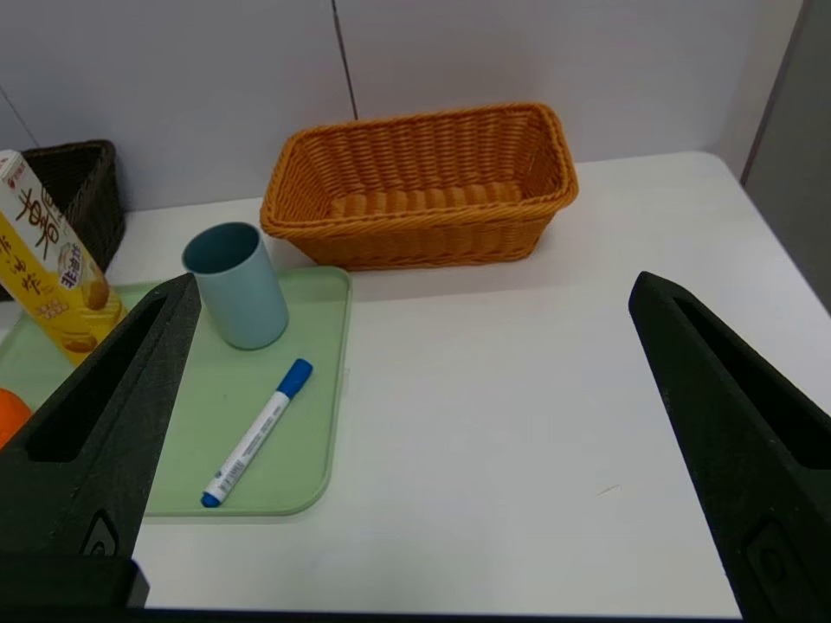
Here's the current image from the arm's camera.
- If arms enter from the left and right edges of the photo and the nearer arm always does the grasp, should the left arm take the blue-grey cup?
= yes
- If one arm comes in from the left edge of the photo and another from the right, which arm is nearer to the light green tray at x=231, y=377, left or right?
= left
